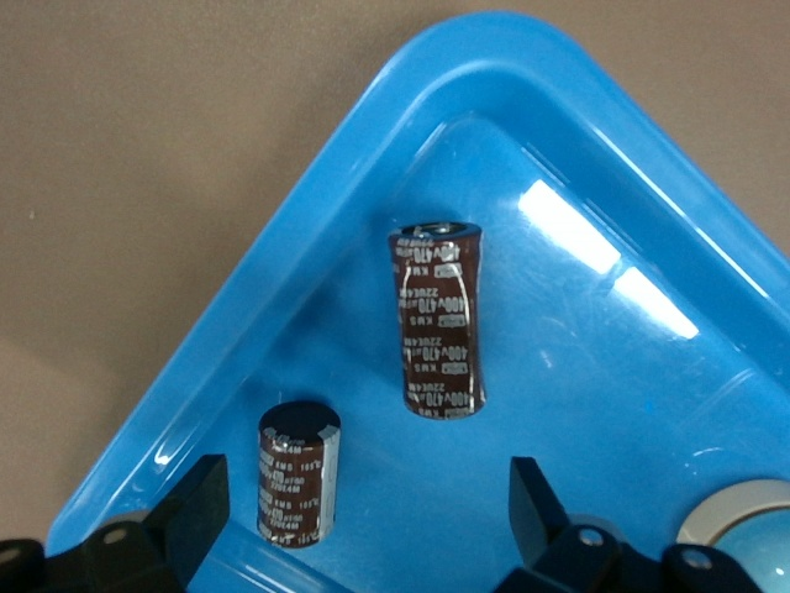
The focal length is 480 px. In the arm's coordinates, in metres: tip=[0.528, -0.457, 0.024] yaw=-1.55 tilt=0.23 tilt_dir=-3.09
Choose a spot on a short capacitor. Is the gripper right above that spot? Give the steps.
Short capacitor: pixel (295, 471)
Where the gripper would land: (372, 432)
Offset right in the image ≈ -0.026 m
Offset up in the image ≈ 0.003 m
Image right, in the arm's axes = (cos(yaw), sin(yaw)) = (cos(-1.55), sin(-1.55)) = (0.021, -1.000)
Image up, in the arm's axes = (-sin(yaw), cos(yaw)) = (1.000, 0.021)
Move = offset right × image right + offset up × image up = -0.026 × (0.021, -1.000) + 0.003 × (1.000, 0.021) = (0.002, 0.026) m
Goal = tip + move = (0.528, -0.457) + (0.002, 0.026) = (0.530, -0.431) m
Distance to move = √(0.002² + 0.026²) = 0.026 m
Lined up (within 0.02 m)? 0.026 ≥ 0.02, so no
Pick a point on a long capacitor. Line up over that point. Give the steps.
Long capacitor: pixel (438, 319)
Where the gripper would land: (372, 432)
Offset right in the image ≈ 0.023 m
Offset up in the image ≈ 0.058 m
Image right, in the arm's axes = (cos(yaw), sin(yaw)) = (cos(-1.55), sin(-1.55)) = (0.021, -1.000)
Image up, in the arm's axes = (-sin(yaw), cos(yaw)) = (1.000, 0.021)
Move = offset right × image right + offset up × image up = 0.023 × (0.021, -1.000) + 0.058 × (1.000, 0.021) = (0.058, -0.022) m
Goal = tip + move = (0.528, -0.457) + (0.058, -0.022) = (0.586, -0.479) m
Distance to move = √(0.058² + (-0.022)²) = 0.062 m
Lined up to begin with (within 0.02 m)? 0.062 ≥ 0.02, so no
